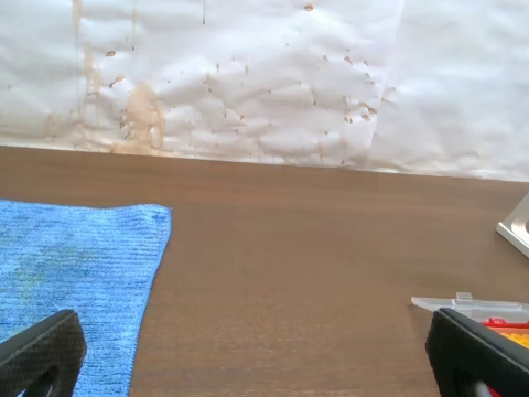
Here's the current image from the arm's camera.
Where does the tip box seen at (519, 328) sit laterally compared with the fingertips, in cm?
Roughly 24.7 centimetres to the right for the tip box seen at (519, 328).
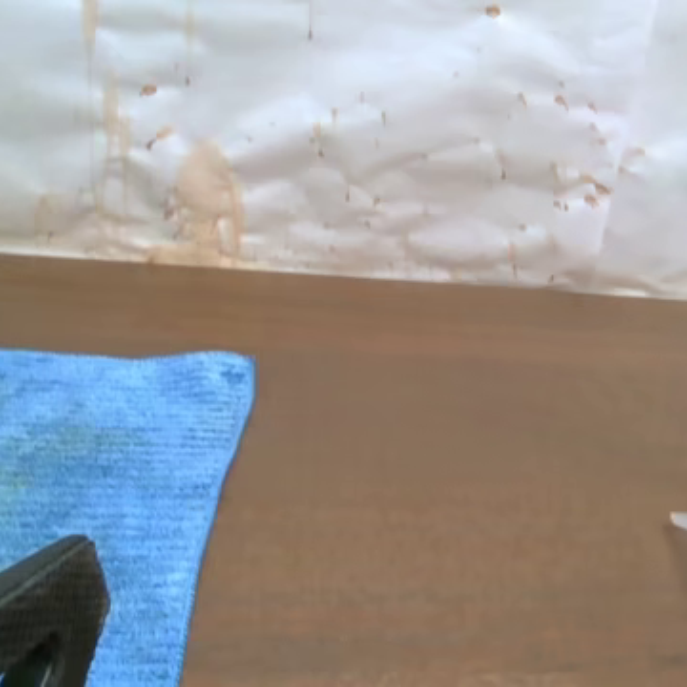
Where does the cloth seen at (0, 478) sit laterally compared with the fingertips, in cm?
Roughly 22.2 centimetres to the left for the cloth seen at (0, 478).
